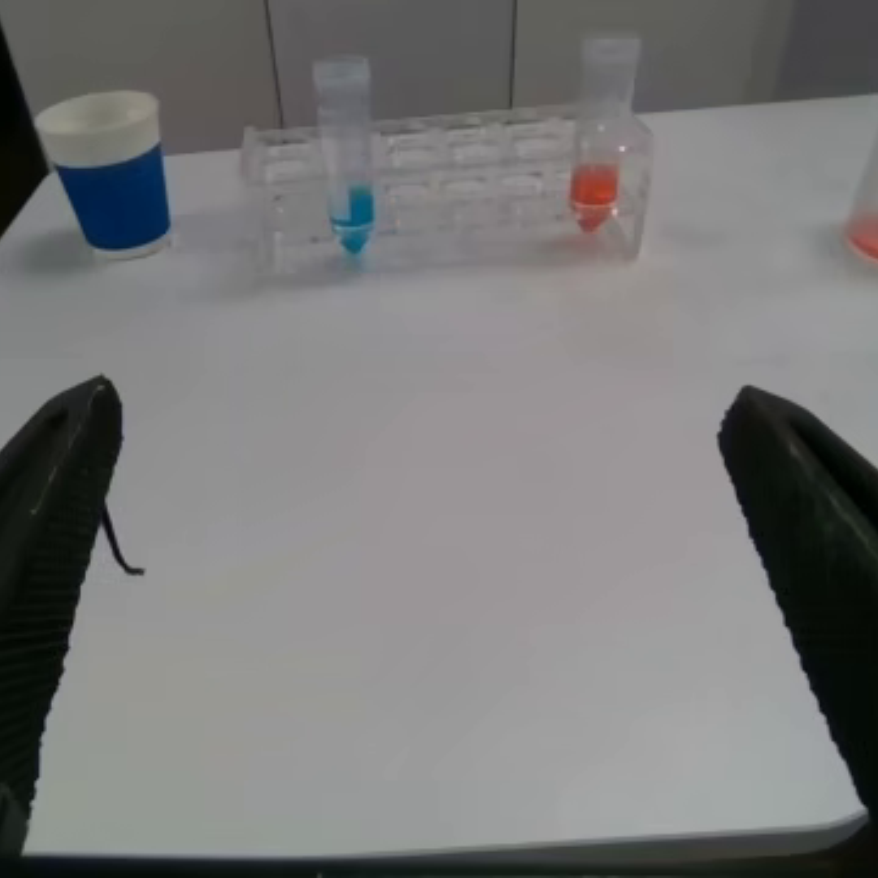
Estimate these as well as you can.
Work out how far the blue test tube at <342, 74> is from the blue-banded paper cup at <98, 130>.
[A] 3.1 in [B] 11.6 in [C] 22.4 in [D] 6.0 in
D
